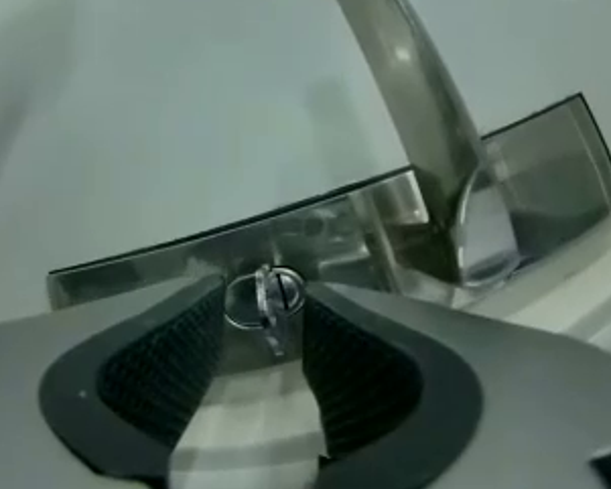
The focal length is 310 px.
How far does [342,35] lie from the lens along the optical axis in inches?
5.70

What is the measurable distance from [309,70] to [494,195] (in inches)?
4.61

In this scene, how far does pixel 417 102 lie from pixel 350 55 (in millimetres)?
89

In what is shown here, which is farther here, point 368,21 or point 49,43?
point 49,43

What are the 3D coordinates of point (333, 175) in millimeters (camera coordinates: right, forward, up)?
(14, 150, 33)

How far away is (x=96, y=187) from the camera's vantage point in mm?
155

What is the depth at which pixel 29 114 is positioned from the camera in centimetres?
15.5

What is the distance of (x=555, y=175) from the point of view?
0.140 metres

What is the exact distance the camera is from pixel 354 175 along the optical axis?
0.490 ft

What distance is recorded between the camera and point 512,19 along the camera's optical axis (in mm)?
139

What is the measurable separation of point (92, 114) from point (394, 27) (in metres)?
0.182

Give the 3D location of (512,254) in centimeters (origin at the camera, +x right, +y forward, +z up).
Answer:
(6.1, 8.7, -0.7)

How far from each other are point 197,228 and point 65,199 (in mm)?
91

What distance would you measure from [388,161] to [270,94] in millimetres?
72

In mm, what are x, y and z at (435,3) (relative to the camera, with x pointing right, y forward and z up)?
(86, 141, 139)

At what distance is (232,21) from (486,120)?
6.32 inches

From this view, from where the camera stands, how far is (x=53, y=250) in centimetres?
15.8

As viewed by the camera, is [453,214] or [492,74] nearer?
[453,214]

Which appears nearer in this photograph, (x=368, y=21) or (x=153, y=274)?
(x=368, y=21)

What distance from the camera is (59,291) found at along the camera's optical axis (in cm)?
15.7

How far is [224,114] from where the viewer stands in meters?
0.150
